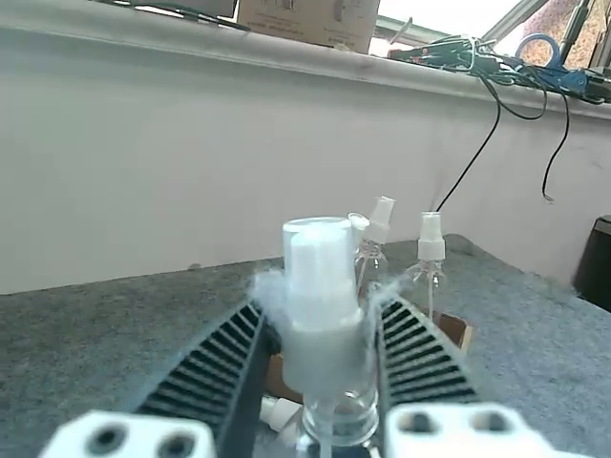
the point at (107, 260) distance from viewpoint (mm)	439
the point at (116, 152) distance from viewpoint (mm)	406
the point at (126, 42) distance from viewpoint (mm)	370
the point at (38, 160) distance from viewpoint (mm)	374
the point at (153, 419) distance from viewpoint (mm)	81
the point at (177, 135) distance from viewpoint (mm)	430
